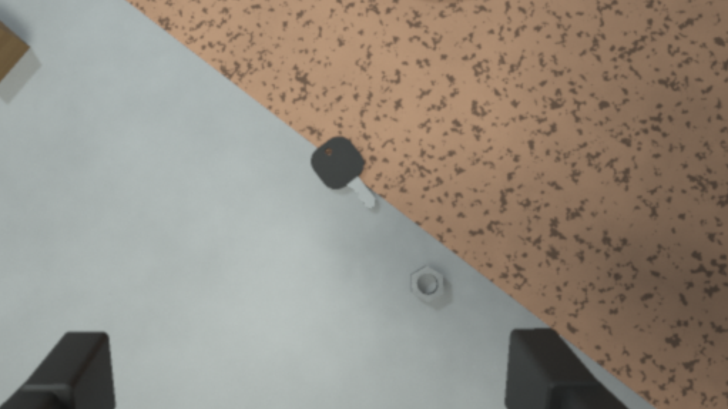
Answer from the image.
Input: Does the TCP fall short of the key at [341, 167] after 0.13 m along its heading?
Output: Yes.
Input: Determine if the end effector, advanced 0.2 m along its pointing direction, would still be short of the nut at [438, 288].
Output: No.
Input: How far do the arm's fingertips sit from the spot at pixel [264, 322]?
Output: 0.193 m.
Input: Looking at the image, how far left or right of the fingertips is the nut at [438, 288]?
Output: Right 0.068 m.
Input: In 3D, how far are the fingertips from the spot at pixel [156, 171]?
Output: 0.230 m.
